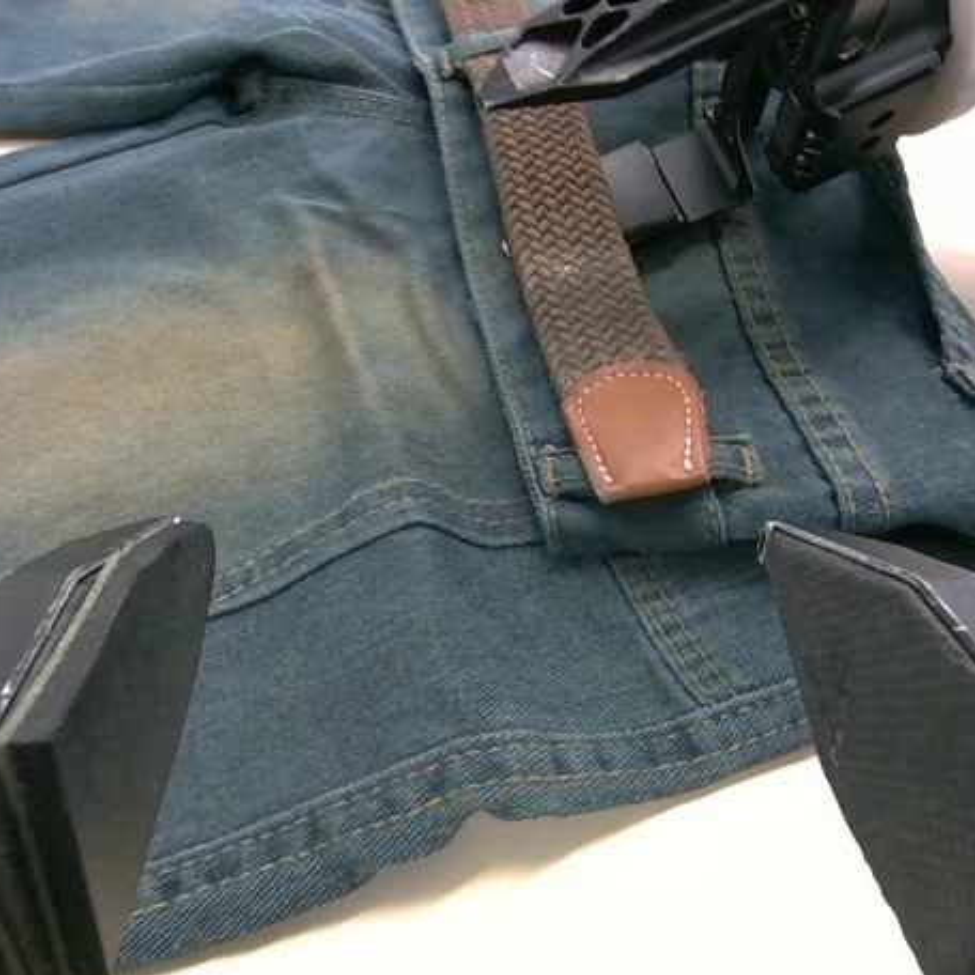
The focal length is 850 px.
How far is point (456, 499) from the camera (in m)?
0.215
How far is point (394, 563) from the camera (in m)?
0.206
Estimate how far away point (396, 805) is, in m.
0.176
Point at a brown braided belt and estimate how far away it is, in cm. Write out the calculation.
Location: (631, 396)
Opposite edges: (533, 320), (638, 283)
Size in the image = √((638 - 533)² + (320 - 283)²) = 111 px
True size ≈ 2.9 cm
Distance from the camera = focal length · true size / size in the image = 850 · 2.9 / 111 = 22.2 cm
